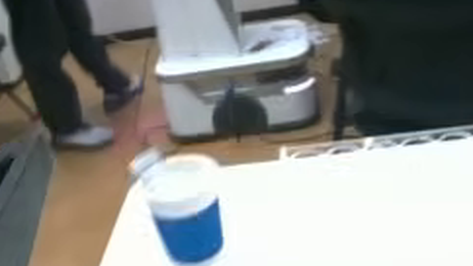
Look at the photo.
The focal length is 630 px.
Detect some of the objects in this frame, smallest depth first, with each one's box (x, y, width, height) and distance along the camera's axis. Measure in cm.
cup with blue liquid: [131, 151, 92, 115], 61.5 cm
white robot base: [156, 20, 165, 121], 229.9 cm

